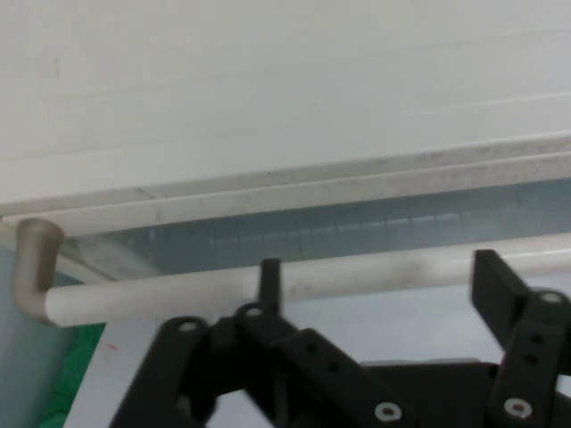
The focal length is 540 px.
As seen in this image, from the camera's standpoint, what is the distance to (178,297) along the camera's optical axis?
25.8 centimetres

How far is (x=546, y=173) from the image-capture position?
270mm

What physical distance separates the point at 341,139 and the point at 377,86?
0.033 metres

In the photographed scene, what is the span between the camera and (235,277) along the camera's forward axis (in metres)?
0.257

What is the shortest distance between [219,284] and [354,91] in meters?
0.113

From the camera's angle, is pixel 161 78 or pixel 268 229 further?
pixel 268 229

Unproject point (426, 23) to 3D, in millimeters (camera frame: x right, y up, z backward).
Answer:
(69, 94, -270)

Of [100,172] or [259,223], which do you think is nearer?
[100,172]

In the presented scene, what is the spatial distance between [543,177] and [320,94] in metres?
0.120

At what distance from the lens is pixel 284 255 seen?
0.548 m

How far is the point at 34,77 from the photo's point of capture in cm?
28.2

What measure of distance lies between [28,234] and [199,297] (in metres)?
0.097

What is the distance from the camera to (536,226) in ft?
1.720

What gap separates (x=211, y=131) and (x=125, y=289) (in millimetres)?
87

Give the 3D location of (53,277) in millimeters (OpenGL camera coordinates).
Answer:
(-121, -34, -283)

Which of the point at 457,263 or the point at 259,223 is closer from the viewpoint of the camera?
the point at 457,263

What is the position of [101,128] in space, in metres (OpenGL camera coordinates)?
(-0.091, 0.042, -0.267)

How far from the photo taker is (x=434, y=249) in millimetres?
255

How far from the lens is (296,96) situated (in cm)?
26.2

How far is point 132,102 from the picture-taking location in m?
0.270

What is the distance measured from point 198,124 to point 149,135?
24mm
